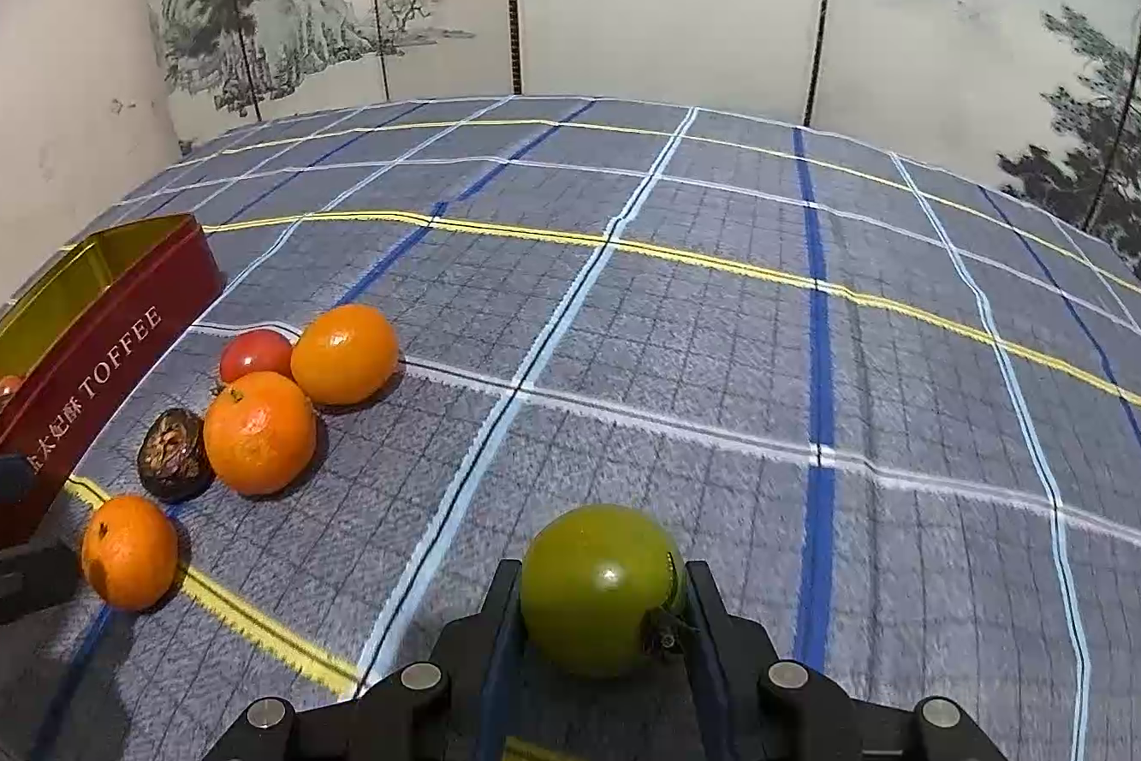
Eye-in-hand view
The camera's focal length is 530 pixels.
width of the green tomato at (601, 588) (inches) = 1.2
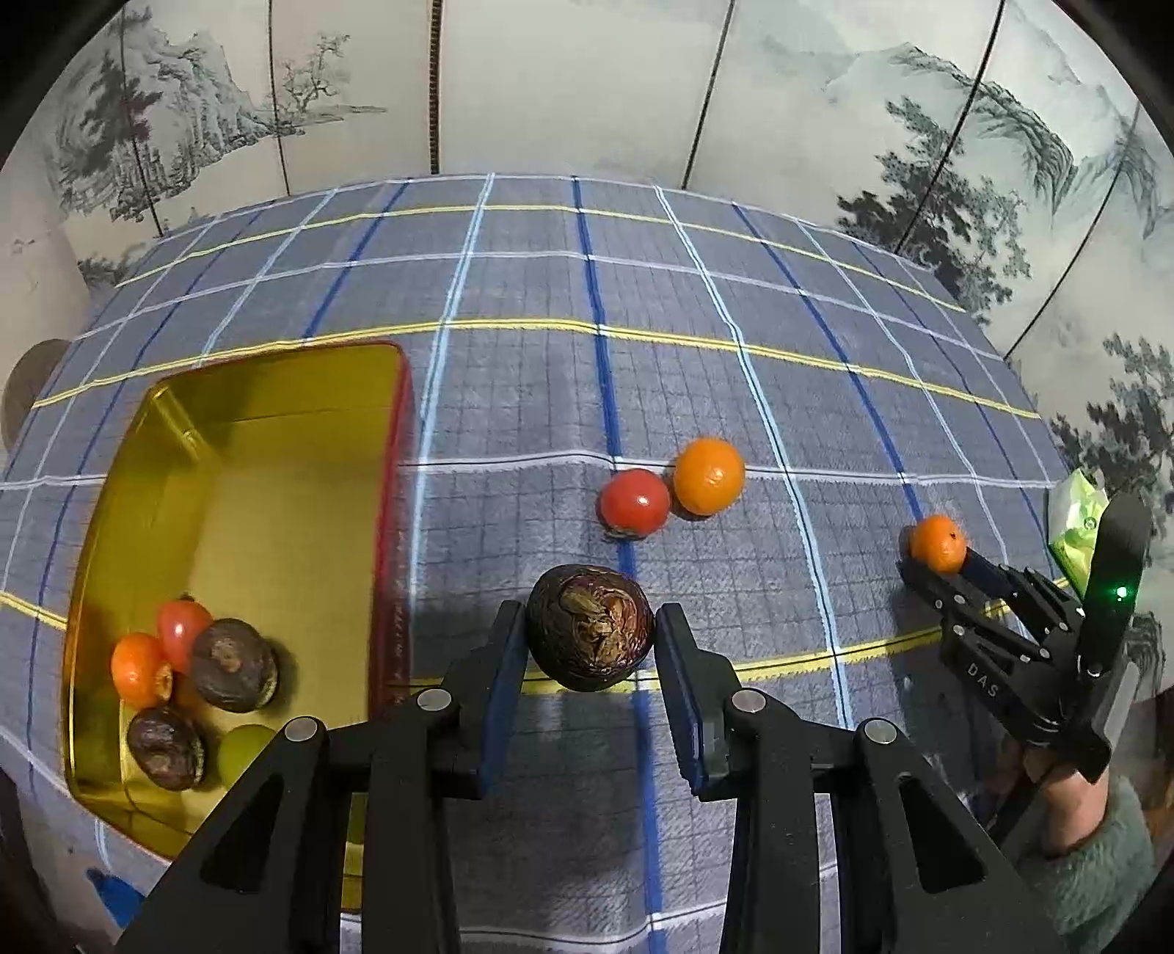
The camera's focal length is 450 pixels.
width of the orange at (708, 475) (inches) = 1.4
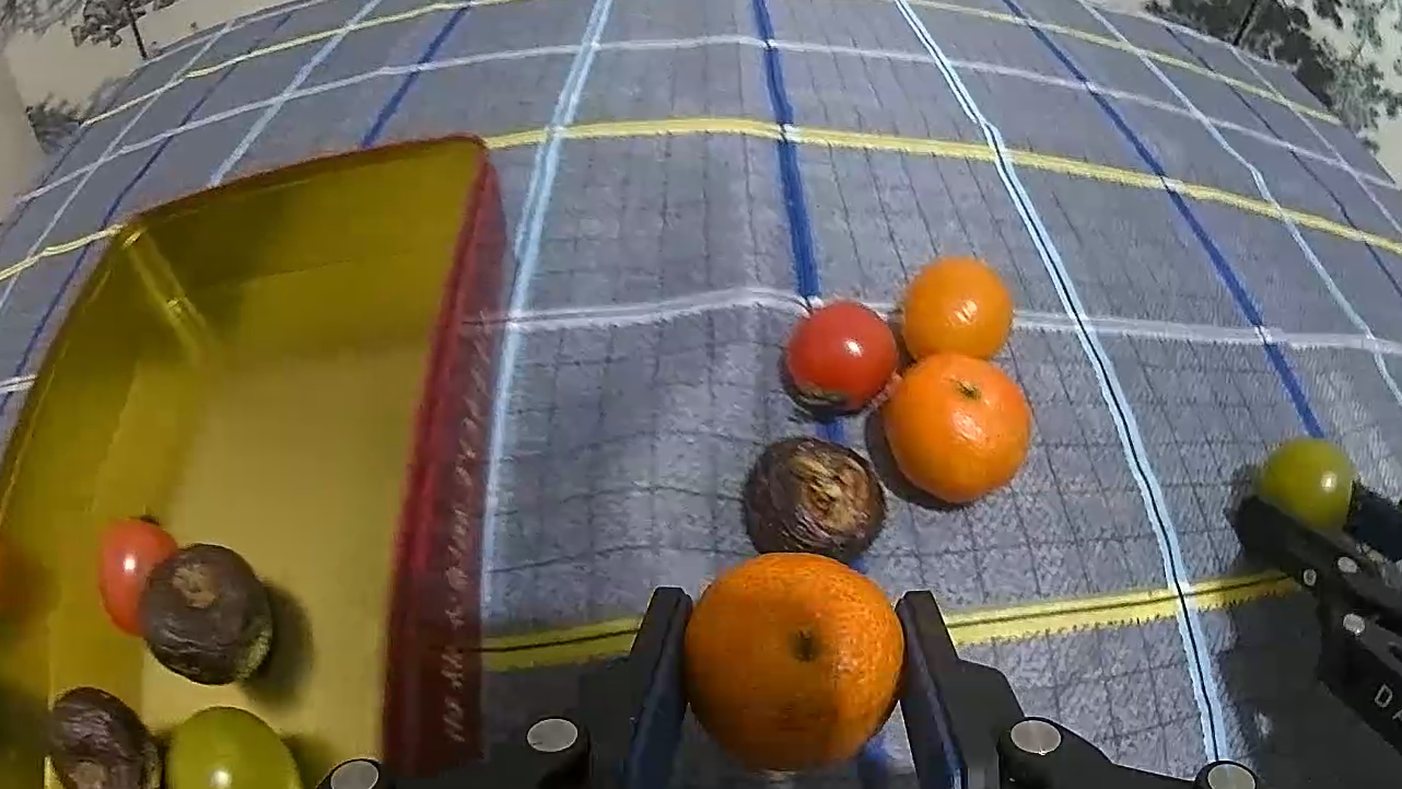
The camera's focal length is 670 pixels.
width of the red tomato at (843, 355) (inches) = 1.3
